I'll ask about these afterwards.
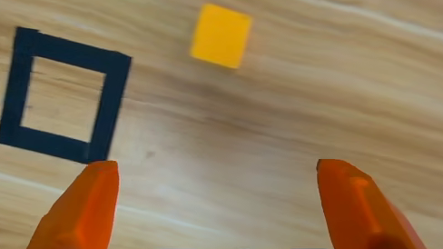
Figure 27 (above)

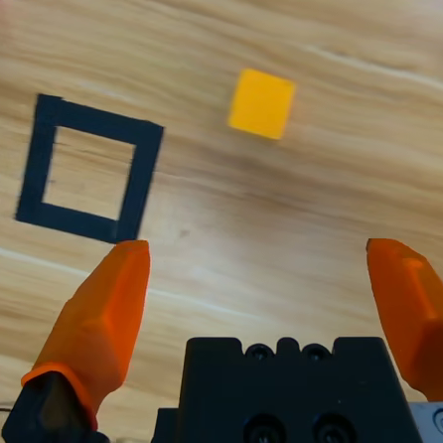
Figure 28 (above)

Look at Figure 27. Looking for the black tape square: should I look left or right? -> Left
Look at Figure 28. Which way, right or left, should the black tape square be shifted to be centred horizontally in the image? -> Right
